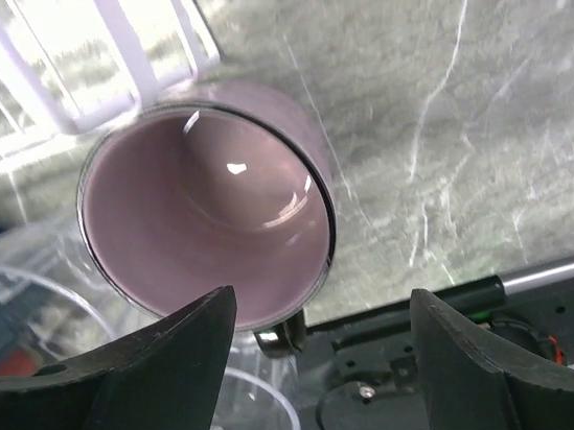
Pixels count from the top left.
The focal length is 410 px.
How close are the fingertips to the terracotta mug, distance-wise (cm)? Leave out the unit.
10.7

